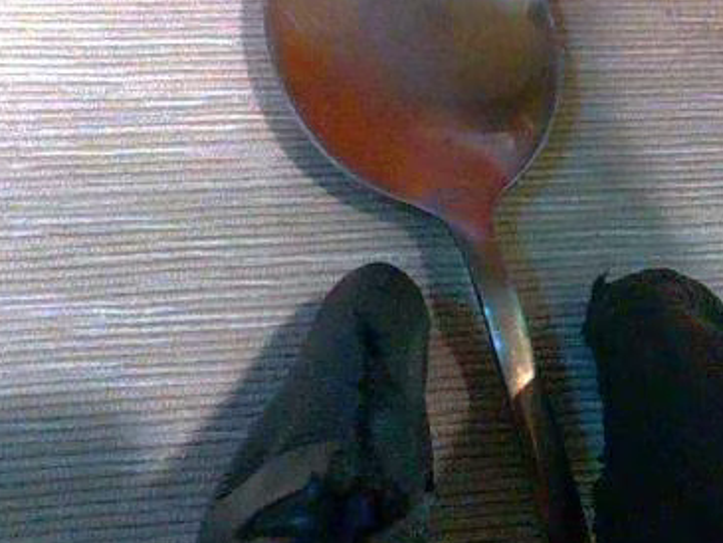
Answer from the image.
Guess how far the surface at 141,310 is from the lens. (Unit: centimetres) Tell me briefly.

About 10.6 centimeters.

Please report the distance between the lens and the surface at 636,341. (Unit: centimetres) Tell me briefly.

It's 8.2 centimeters away.

How far is the surface at 187,230 from me, looking through this camera? (Unit: centimetres) Tell me briefly.

10.8 centimeters from the camera.

How far away does the surface at 139,349 sit from the point where this was shot? (Unit: centimetres) Tell me briefly.

About 10.4 centimeters from the camera.

What's the camera depth reading for the surface at 70,50? (Unit: centimetres) Tell me briefly.

The depth is 11.4 centimeters.

What's the range from the camera to the surface at 557,34? (Unit: centimetres) Tell me briefly.

Around 11.4 centimeters.

Please give distance of the surface at 187,230 from the surface at 141,310. (Unit: centimetres) Tell me briefly.

I'd say 1.1 centimeters.

